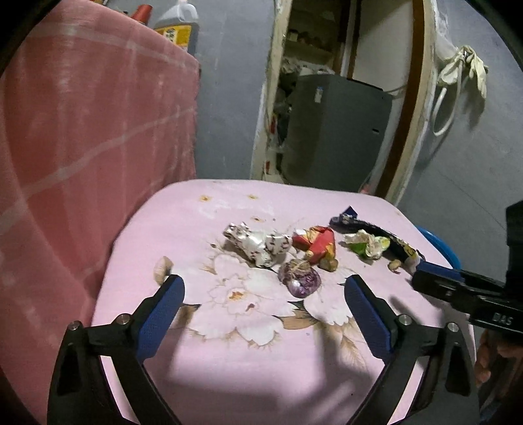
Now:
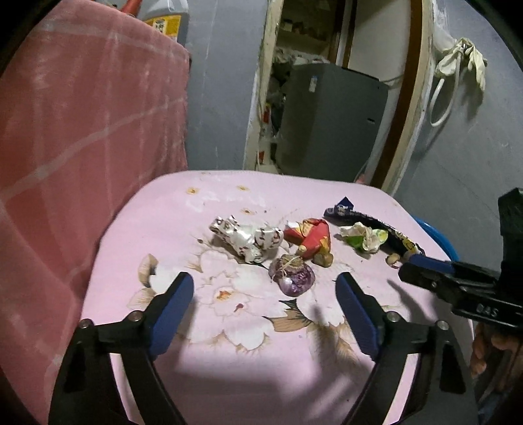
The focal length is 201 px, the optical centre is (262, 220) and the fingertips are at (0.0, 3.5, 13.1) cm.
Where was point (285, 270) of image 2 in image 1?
[294, 273]
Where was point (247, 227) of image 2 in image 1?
[258, 233]
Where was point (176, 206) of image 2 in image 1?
[189, 212]
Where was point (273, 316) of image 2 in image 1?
[282, 315]
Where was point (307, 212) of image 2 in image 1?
[313, 221]
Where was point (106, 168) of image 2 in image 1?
[122, 173]
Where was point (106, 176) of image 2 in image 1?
[121, 181]
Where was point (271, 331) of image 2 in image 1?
[281, 329]
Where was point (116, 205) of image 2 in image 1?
[129, 210]
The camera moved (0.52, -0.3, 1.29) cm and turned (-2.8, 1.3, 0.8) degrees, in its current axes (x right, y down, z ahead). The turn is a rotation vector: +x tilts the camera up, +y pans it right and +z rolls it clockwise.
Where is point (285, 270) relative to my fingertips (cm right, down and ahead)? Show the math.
Match in image 1: (294, 273)
Lens distortion: small
Corrected for the turn = (294, 273) rotated by (2.8, -1.3, -0.8) degrees = (290, 262)
Parallax in y = 262 - 270 = -8 px, too small to triangulate
Depth by eye ~ 15.6 cm
Right of the camera = (x - centre x) * depth / focal length = (285 - 262) * 15.6 / 201 = 1.8 cm
Down from the camera = (y - centre y) * depth / focal length = (270 - 220) * 15.6 / 201 = 3.9 cm
From the fingertips = (right, down, depth) - fingertips = (1.8, 3.9, 15.6) - (0.0, 3.5, 13.1) = (1.8, 0.4, 2.5) cm
Between the fingers? no
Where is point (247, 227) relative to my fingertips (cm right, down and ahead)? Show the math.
Match in image 1: (258, 233)
Lens distortion: small
Corrected for the turn = (258, 233) rotated by (2.8, -1.3, -0.8) degrees = (254, 223)
Parallax in x = 254 - 247 = 7 px, too small to triangulate
Depth by eye ~ 17.9 cm
Right of the camera = (x - centre x) * depth / focal length = (247 - 262) * 17.9 / 201 = -1.3 cm
Down from the camera = (y - centre y) * depth / focal length = (227 - 220) * 17.9 / 201 = 0.6 cm
From the fingertips = (right, down, depth) - fingertips = (-1.3, 0.6, 17.9) - (0.0, 3.5, 13.1) = (-1.3, -2.9, 4.8) cm
Between the fingers? no
